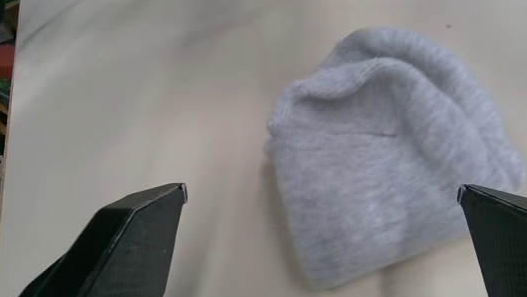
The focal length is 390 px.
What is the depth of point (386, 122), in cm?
15.4
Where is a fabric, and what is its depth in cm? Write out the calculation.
Pixel: (377, 138)
Opposite edges: (279, 187), (489, 100)
Size in pixels = √((489 - 279)² + (187 - 100)²) = 227 px
Real size ≈ 9.2 cm
Depth = focal length · real size / size in pixels = 390 · 9.2 / 227 = 15.8 cm
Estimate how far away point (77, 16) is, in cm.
33.2
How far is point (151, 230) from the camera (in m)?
0.08
